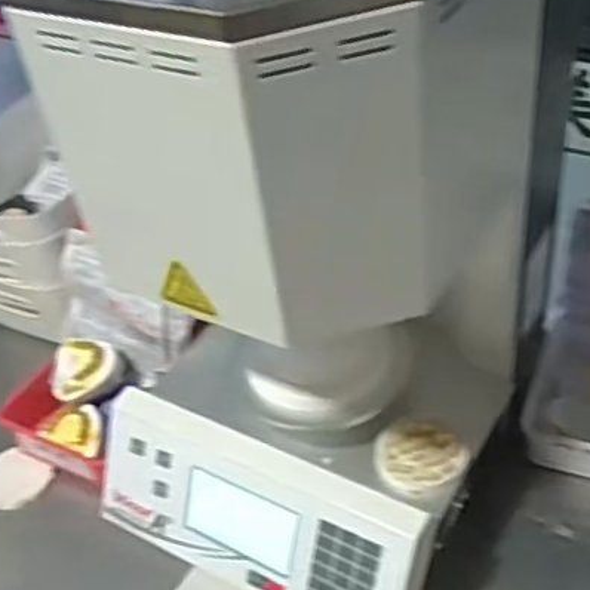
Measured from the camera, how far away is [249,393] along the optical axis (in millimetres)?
783

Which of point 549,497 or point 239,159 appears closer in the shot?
point 239,159

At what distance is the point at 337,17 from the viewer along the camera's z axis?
0.421 metres

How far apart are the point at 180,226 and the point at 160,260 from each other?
1.68 inches

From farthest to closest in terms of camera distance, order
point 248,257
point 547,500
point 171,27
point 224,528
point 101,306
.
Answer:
point 101,306 > point 547,500 > point 224,528 > point 248,257 > point 171,27

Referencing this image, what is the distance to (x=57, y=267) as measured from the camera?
976 millimetres

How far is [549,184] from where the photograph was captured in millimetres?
750

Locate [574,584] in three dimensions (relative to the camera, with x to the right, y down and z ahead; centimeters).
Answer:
(26.0, 27.1, 76.8)

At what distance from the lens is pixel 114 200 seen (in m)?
0.547

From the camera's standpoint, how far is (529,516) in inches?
32.51

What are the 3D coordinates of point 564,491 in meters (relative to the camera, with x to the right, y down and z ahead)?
(0.272, 0.200, 0.840)

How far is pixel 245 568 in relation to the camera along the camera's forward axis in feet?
2.468

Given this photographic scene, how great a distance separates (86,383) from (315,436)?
28.8cm

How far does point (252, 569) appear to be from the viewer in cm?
74.7

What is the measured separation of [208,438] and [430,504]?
210 mm

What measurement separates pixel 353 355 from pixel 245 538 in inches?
7.62

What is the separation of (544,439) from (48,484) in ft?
1.745

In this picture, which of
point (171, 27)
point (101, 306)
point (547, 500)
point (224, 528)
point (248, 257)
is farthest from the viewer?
point (101, 306)

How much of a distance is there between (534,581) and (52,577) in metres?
0.484

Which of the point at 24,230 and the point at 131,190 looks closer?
the point at 131,190

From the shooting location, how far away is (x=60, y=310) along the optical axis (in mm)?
1016

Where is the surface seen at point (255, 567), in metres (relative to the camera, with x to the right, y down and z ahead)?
(-0.036, 0.247, 0.747)

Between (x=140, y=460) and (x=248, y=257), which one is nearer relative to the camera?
(x=248, y=257)
